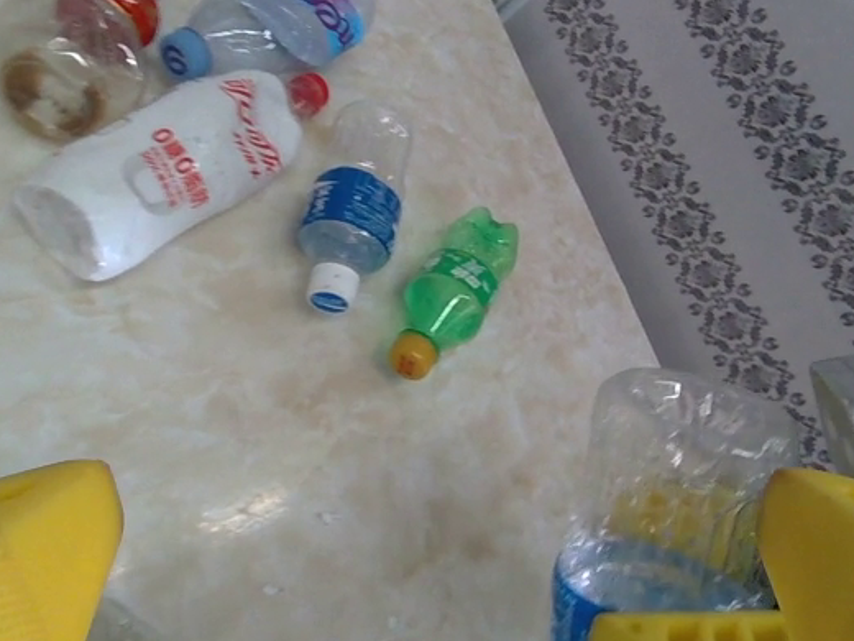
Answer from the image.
If something is placed just left of the red cap at (307, 91) in the picture, is it on the side of the red cap at (307, 91) that faces the green bottle at (454, 288)?
(A) no
(B) yes
A
If a text caption were centered exactly between the red cap at (307, 91) and the green bottle at (454, 288), on which side of the caption would the green bottle at (454, 288) be: left or right?
(A) left
(B) right
B
Would the white-labelled plastic bottle at (137, 183) be on the left or right hand side of a person facing the camera head-on?
(A) right
(B) left
A
